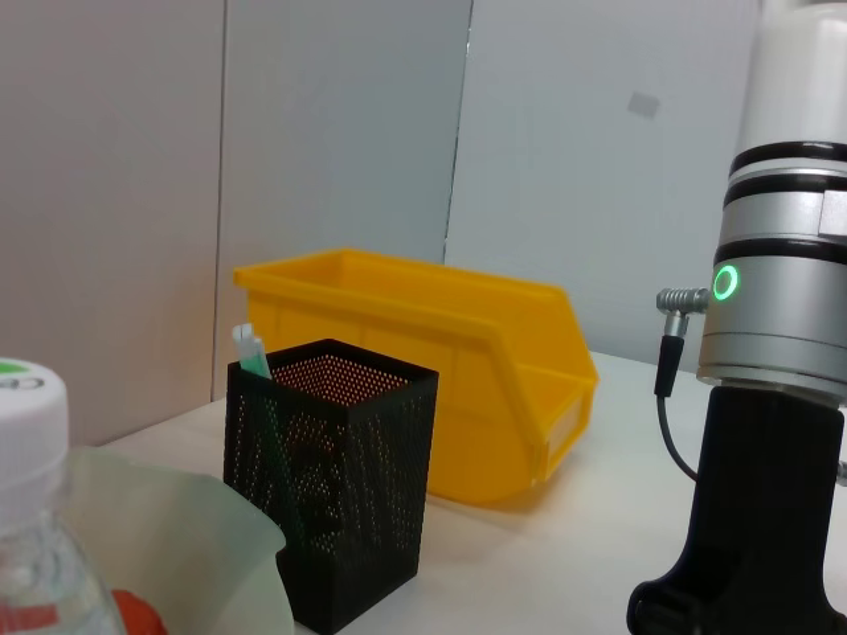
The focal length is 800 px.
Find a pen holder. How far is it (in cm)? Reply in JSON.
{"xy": [327, 437], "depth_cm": 34.2}
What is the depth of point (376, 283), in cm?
62.8
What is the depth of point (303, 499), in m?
0.356
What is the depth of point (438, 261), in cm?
95.1
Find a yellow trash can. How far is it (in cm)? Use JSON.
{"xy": [500, 340], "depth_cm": 45.2}
